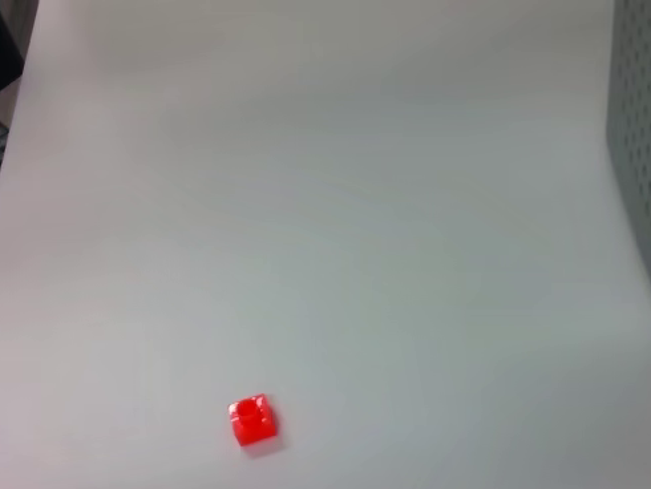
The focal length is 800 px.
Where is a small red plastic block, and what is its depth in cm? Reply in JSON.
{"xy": [253, 419], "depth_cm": 31.7}
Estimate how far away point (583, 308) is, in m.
0.34
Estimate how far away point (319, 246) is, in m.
0.39
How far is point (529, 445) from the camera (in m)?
0.30
